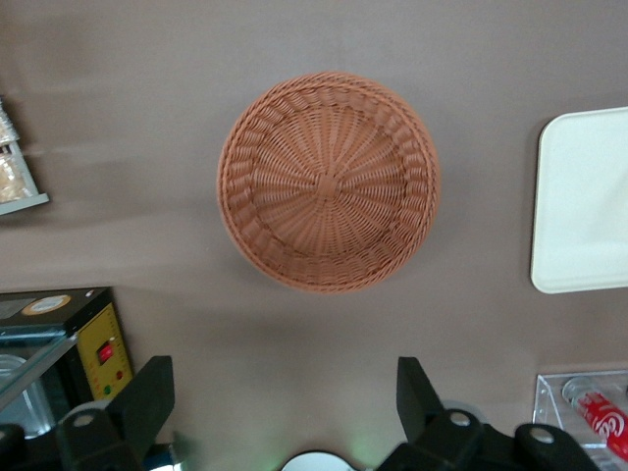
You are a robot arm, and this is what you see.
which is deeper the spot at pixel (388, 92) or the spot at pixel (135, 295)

spot at pixel (135, 295)

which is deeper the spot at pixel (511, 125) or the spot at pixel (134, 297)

spot at pixel (134, 297)

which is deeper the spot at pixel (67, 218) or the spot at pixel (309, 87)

spot at pixel (67, 218)

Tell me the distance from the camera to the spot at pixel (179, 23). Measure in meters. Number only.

0.494

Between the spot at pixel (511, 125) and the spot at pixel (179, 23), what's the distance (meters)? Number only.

0.466

